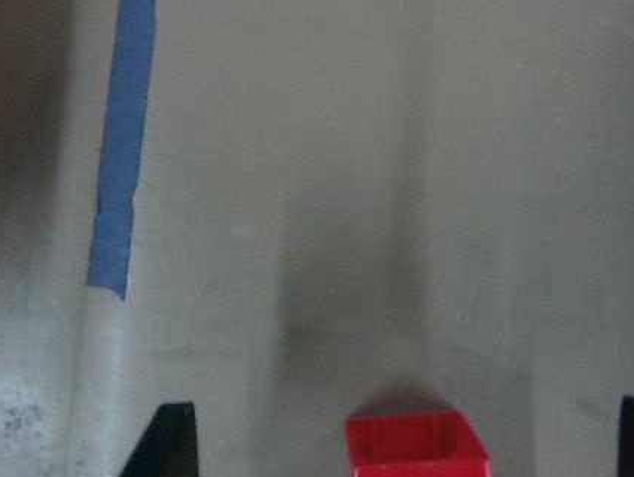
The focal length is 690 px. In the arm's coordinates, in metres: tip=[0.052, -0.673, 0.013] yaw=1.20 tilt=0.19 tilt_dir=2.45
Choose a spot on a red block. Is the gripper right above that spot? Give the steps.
Red block: pixel (420, 464)
Where the gripper would land: (393, 390)
Offset right in the image ~ 0.002 m
Offset up in the image ~ -0.009 m
Image right, in the arm's axes = (cos(yaw), sin(yaw)) = (cos(1.20), sin(1.20)) = (0.362, 0.932)
Image up, in the arm's axes = (-sin(yaw), cos(yaw)) = (-0.932, 0.362)
Move = offset right * image right + offset up * image up = 0.002 * (0.362, 0.932) + (-0.009) * (-0.932, 0.362) = (0.009, -0.001) m
Target = tip + move = (0.052, -0.673) + (0.009, -0.001) = (0.061, -0.674) m
Distance to move = sqrt(0.009**2 + (-0.001)**2) = 0.009 m
Lined up (within 0.02 m)? 0.009 < 0.02, so yes
